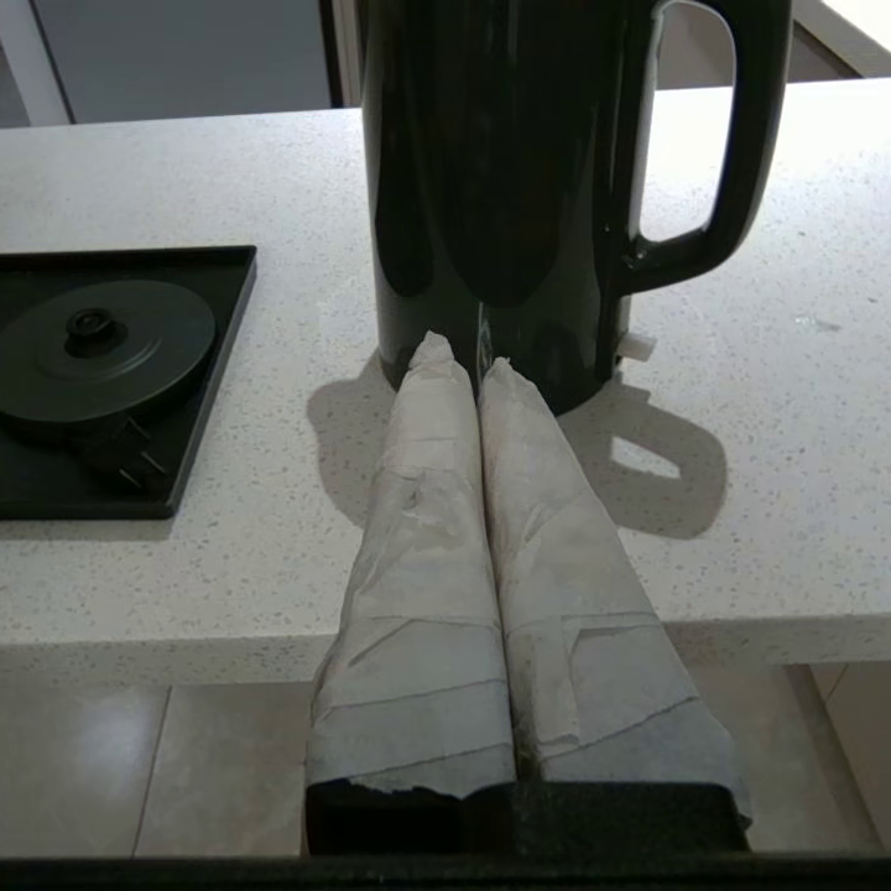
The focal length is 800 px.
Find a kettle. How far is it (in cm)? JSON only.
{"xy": [501, 186], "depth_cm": 33.6}
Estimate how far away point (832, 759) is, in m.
1.03
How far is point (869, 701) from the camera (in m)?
0.98
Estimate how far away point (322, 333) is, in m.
0.50
